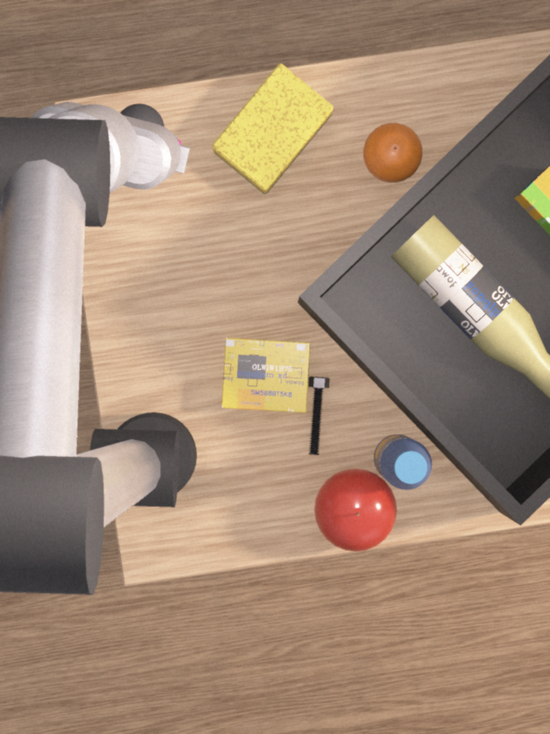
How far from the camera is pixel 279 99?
136.7cm

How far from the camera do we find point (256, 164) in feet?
4.483

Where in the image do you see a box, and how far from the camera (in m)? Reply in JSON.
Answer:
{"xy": [266, 375], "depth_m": 1.371}

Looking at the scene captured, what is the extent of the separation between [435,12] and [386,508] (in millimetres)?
1026

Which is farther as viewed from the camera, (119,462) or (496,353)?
(496,353)

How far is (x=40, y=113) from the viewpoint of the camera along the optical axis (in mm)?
1005

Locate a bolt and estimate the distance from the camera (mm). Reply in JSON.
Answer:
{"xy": [316, 411], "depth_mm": 1386}

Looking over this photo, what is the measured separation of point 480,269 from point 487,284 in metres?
0.018

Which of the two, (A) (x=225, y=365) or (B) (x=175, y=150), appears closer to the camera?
(B) (x=175, y=150)

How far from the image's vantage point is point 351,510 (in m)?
1.323

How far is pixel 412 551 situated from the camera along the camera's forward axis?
82.01 inches

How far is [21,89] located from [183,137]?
77.1 cm

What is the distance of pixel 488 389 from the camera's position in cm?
139.6

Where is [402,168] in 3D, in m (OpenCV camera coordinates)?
(0.126, -0.197, 1.351)

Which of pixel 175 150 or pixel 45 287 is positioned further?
pixel 175 150

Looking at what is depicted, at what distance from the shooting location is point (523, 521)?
1279 mm

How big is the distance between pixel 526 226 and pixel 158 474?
1.604 ft

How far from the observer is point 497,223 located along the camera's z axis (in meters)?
1.397

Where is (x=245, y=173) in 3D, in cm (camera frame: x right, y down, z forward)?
(-2.9, -19.4, 136.7)
